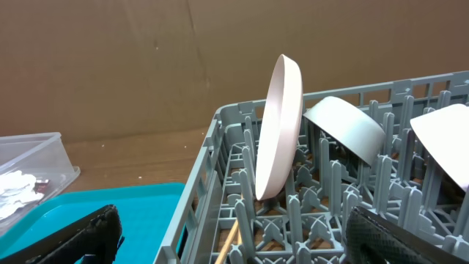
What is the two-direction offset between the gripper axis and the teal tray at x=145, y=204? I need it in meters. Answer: 0.148 meters to the left / 0.207 meters down
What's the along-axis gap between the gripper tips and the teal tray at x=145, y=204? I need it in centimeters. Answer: 24.0 centimeters
